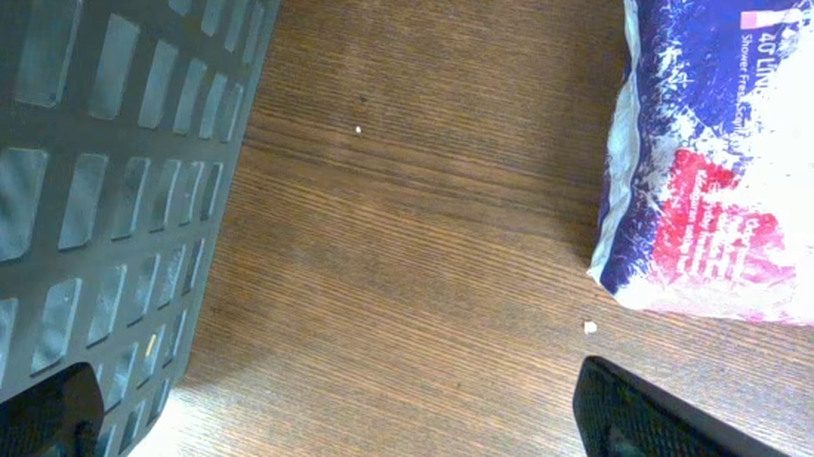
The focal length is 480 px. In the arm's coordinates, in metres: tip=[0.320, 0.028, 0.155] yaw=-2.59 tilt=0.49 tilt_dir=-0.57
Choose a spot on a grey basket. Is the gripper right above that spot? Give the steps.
Grey basket: at (65, 59)
Spot straight below the gripper: (410, 275)
Offset right in the image: about -0.066 m
Offset up in the image: about 0.070 m
Image right, in the arm's axes = (cos(yaw), sin(yaw)) = (cos(-2.59), sin(-2.59)) = (-0.852, -0.524)
Image up, in the arm's axes = (-sin(yaw), cos(yaw)) = (0.524, -0.852)
Move = offset right * image right + offset up * image up = -0.066 * (-0.852, -0.524) + 0.070 * (0.524, -0.852) = (0.093, -0.025) m
Target = tip + move = (0.320, 0.028) + (0.093, -0.025) = (0.413, 0.003) m
Distance to move = sqrt(0.093^2 + (-0.025)^2) = 0.096 m
Lined up (within 0.02 m)? 0.096 >= 0.02, so no
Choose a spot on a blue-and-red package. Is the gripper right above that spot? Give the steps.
Blue-and-red package: at (703, 253)
Spot straight below the gripper: (410, 275)
Offset right in the image: about 0.111 m
Offset up in the image: about 0.020 m
Image right, in the arm's axes = (cos(yaw), sin(yaw)) = (cos(-2.59), sin(-2.59)) = (-0.852, -0.524)
Image up, in the arm's axes = (-sin(yaw), cos(yaw)) = (0.524, -0.852)
Move = offset right * image right + offset up * image up = 0.111 * (-0.852, -0.524) + 0.020 * (0.524, -0.852) = (-0.084, -0.075) m
Target = tip + move = (0.320, 0.028) + (-0.084, -0.075) = (0.236, -0.047) m
Distance to move = sqrt((-0.084)^2 + (-0.075)^2) = 0.113 m
Lined up (within 0.02 m)? 0.113 >= 0.02, so no
